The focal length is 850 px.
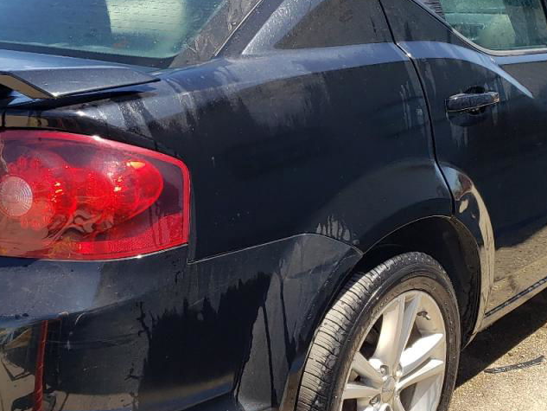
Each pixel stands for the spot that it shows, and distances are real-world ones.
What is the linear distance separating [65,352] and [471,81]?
1.50m

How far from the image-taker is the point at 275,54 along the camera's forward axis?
2029 mm

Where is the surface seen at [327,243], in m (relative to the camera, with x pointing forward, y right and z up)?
(1.97, 0.12, -0.09)

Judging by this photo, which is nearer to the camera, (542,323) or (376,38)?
(376,38)

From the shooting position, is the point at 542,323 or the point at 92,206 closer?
the point at 92,206

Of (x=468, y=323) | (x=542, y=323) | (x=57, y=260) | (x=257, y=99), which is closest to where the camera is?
(x=57, y=260)

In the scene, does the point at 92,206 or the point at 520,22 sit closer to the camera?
the point at 92,206

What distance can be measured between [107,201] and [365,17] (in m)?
1.01

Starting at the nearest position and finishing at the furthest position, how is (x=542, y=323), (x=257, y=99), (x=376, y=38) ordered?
(x=257, y=99) → (x=376, y=38) → (x=542, y=323)

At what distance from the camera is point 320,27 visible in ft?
7.10

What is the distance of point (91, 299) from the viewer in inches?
62.1

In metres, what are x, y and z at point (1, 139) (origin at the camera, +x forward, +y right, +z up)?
(1.61, -0.52, 0.13)

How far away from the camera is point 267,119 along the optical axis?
1899 mm

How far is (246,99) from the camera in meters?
1.87

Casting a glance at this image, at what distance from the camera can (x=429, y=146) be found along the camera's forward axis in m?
2.32

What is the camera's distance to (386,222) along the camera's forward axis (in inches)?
84.3

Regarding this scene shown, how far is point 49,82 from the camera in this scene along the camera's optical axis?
158cm

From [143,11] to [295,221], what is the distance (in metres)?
0.75

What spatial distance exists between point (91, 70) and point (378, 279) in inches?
35.1

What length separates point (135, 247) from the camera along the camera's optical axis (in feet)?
5.36

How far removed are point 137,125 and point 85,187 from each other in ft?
0.54

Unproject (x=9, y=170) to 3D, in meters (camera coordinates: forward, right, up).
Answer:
(1.60, -0.51, 0.07)

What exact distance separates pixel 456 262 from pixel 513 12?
92 centimetres
